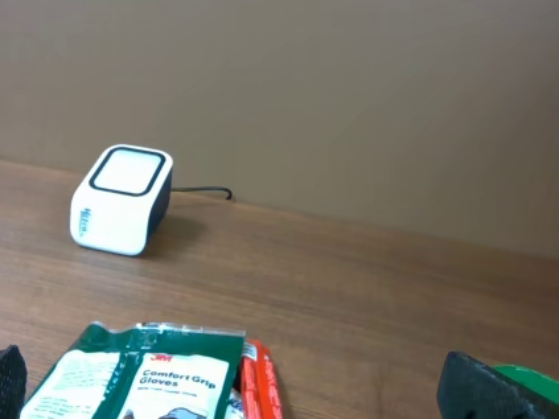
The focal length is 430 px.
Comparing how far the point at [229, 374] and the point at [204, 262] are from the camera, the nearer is the point at [229, 374].
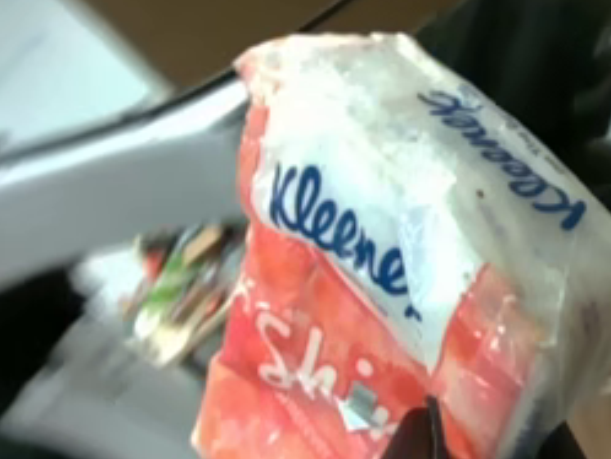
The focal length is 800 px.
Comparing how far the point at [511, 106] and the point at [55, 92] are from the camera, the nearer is the point at [511, 106].
